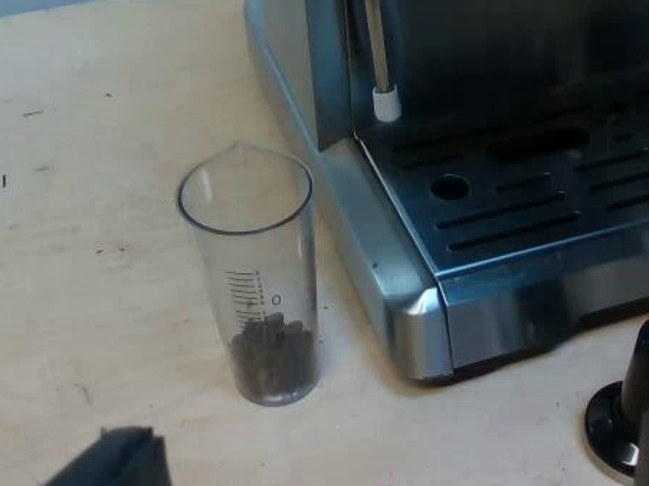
the table seen at (41, 250) distance from lens - 49 centimetres.
camera-to-steel espresso machine seen at (559, 135) distance - 45 centimetres.
depth of the point at (580, 271) - 38 centimetres.
